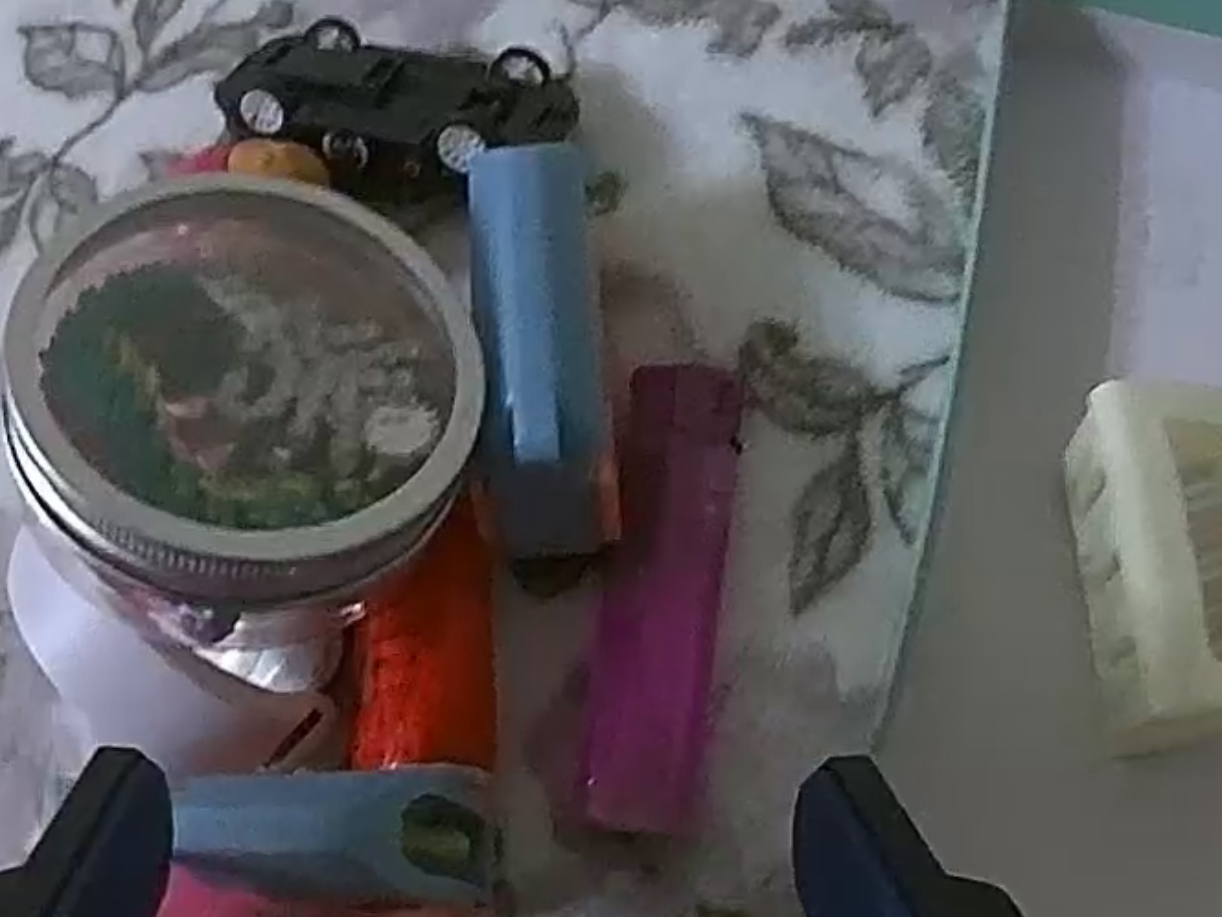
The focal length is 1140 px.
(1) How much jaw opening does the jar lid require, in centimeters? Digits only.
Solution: 6.7
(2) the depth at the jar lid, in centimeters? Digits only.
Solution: 15.4
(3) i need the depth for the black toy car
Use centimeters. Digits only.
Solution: 21.6
